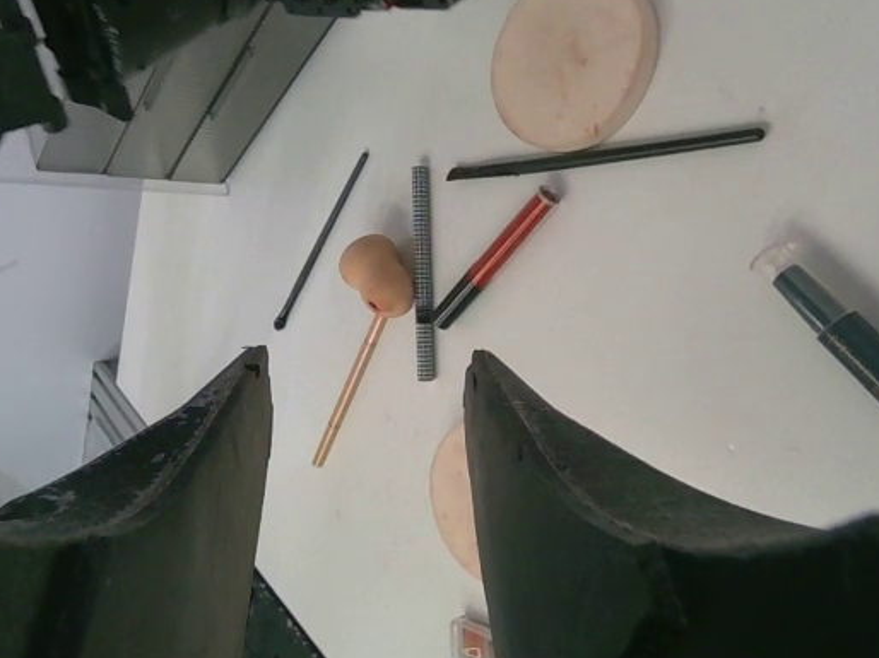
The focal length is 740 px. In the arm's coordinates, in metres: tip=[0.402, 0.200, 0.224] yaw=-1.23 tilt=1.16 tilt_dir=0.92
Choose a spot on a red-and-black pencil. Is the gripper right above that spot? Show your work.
Red-and-black pencil: pixel (477, 277)
Where the gripper would land: (795, 316)
Error right in the image ≈ -0.164 m
Error up in the image ≈ 0.013 m
Image right, in the arm's axes = (cos(yaw), sin(yaw)) = (cos(-1.23), sin(-1.23)) = (0.334, -0.942)
Image up, in the arm's axes = (-sin(yaw), cos(yaw)) = (0.942, 0.334)
Move = error right × image right + error up × image up = -0.164 × (0.334, -0.942) + 0.013 × (0.942, 0.334) = (-0.043, 0.159) m
Target = tip + move = (0.402, 0.200) + (-0.043, 0.159) = (0.359, 0.359) m
Length of the move = √((-0.043)² + 0.159²) = 0.165 m
Lined up (within 0.02 m)? 0.165 ≥ 0.02, so no
